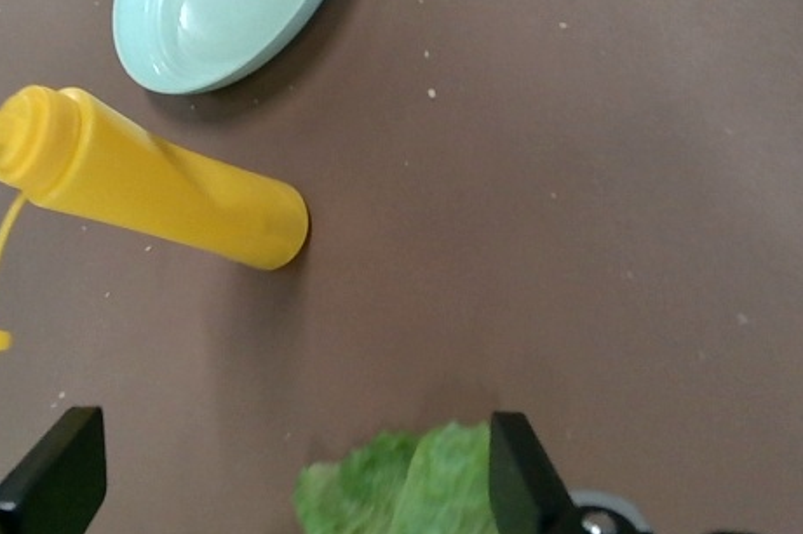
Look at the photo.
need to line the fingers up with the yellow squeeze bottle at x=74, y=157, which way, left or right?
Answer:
Left.
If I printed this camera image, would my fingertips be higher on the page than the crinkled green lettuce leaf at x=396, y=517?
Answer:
Yes.
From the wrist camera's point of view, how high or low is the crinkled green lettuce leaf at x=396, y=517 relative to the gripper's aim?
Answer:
7.4 centimeters down.
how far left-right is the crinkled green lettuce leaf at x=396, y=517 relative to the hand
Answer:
3.0 centimeters right.
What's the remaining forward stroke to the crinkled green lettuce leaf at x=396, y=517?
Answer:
~7.6 centimeters.
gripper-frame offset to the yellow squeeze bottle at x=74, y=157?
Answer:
8.4 centimeters left, 6.0 centimeters up, 8.0 centimeters forward.
